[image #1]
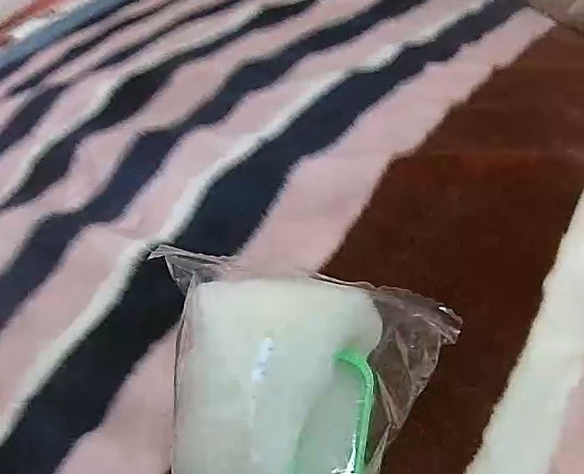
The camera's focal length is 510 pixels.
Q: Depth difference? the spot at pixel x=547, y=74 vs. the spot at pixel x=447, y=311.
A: around 12.7cm
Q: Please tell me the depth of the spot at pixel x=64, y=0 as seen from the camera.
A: around 56.1cm
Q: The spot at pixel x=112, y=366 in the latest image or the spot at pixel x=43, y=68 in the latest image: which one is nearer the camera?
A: the spot at pixel x=112, y=366 in the latest image
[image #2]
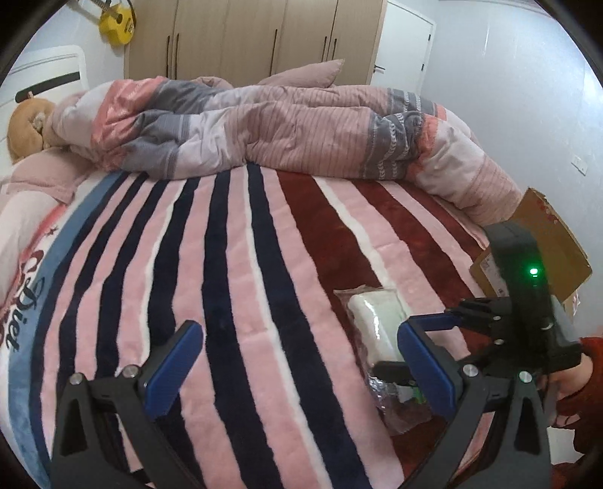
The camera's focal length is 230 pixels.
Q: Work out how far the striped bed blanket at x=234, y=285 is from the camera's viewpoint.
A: around 25.8cm
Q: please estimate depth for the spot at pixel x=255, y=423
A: around 15.7cm
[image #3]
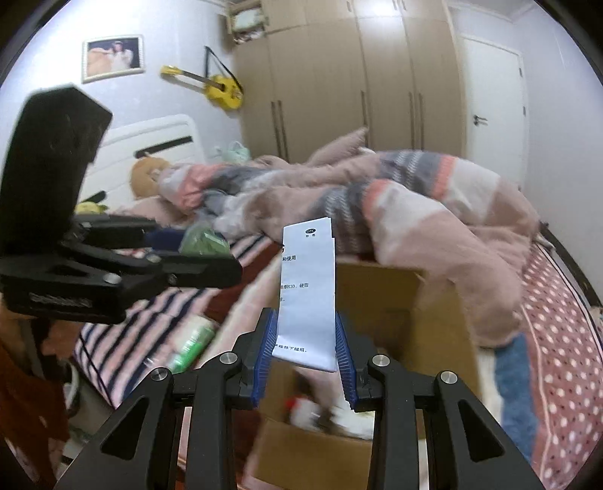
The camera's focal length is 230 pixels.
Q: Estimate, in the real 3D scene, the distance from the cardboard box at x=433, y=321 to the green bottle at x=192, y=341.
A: around 37.5cm
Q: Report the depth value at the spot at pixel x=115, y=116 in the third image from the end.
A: around 30.3cm
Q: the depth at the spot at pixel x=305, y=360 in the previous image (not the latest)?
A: around 20.6cm
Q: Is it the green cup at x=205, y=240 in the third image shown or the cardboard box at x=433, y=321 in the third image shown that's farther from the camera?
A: the cardboard box
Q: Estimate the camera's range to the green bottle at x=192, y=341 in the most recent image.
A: around 36.2cm
